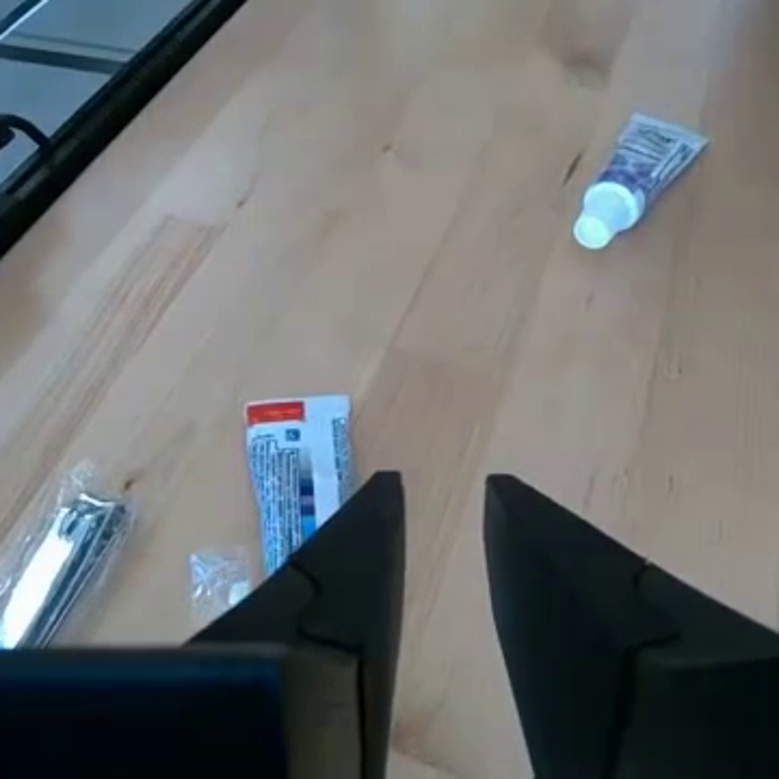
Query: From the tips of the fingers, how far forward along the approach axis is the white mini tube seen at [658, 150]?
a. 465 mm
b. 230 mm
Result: b. 230 mm
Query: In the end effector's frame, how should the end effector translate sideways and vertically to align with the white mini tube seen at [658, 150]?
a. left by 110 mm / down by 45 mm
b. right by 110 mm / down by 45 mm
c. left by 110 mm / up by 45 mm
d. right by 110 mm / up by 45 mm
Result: d. right by 110 mm / up by 45 mm
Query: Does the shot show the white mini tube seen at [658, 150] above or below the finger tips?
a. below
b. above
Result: b. above
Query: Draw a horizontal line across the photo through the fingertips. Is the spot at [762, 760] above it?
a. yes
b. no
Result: b. no
